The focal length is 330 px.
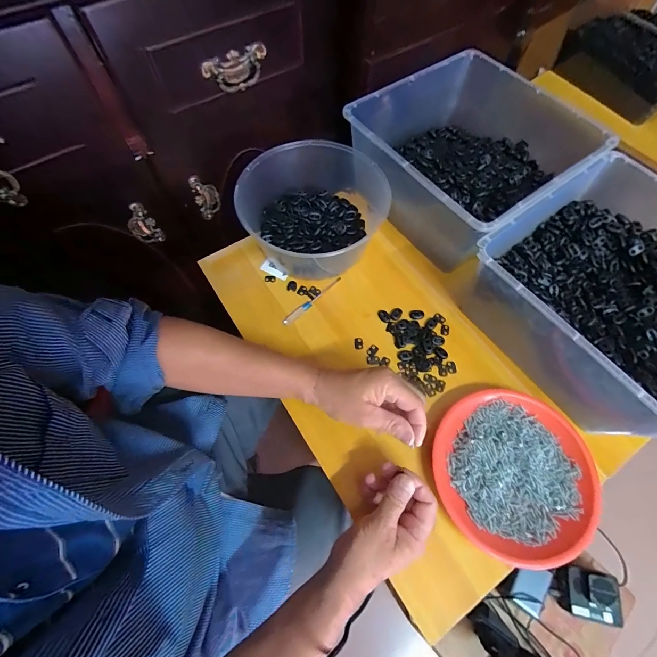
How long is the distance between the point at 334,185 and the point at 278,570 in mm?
619

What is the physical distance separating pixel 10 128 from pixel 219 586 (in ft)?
1.915

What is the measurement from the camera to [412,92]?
56.4 cm

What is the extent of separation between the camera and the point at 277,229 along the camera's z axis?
22.10 inches

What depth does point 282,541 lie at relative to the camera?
1.577 feet

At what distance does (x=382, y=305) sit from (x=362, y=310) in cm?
3.2

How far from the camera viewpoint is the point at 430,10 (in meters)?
0.496

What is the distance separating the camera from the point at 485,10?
1.793 feet

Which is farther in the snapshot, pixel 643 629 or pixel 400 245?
pixel 643 629

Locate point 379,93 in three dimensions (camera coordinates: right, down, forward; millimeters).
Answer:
(81, -377, 531)

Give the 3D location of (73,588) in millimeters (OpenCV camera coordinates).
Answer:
(-173, 176, 224)

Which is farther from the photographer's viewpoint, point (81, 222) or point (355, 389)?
point (81, 222)

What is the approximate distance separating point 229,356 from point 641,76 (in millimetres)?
965

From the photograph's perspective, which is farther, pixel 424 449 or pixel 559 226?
pixel 559 226

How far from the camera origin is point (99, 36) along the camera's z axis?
0.347m

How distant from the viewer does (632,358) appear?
431 mm

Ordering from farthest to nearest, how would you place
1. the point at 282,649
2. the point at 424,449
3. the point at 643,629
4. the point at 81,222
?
the point at 643,629, the point at 81,222, the point at 424,449, the point at 282,649

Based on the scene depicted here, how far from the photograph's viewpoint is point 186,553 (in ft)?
1.300

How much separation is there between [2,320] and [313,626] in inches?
15.08

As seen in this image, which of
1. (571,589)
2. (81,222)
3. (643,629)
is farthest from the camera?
(643,629)

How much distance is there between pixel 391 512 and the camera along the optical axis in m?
0.336

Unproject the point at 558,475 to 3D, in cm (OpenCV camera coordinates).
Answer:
(28.6, 18.2, 41.2)

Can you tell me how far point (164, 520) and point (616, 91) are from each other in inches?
48.66
